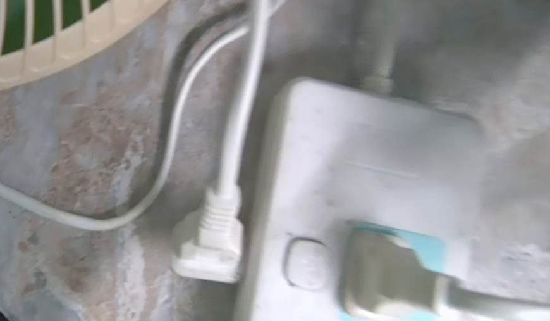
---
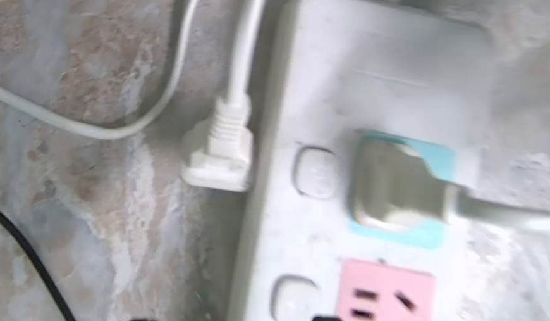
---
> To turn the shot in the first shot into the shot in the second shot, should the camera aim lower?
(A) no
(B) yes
(B)
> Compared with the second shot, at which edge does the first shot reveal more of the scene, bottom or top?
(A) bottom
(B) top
(B)
